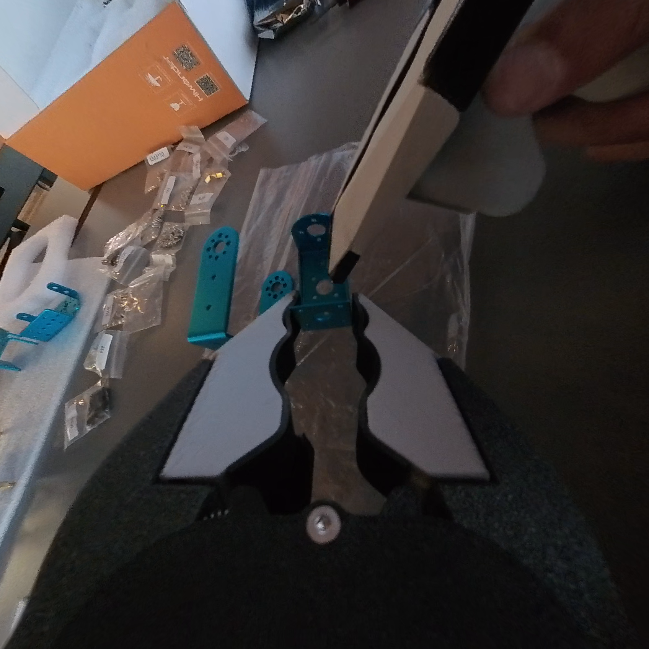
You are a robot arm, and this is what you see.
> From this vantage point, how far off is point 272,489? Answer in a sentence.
It's 16.1 cm away.
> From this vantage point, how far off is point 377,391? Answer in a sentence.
It's 8.2 cm away.
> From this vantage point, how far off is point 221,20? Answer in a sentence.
It's 28.9 cm away.
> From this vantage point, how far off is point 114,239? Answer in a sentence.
It's 33.2 cm away.
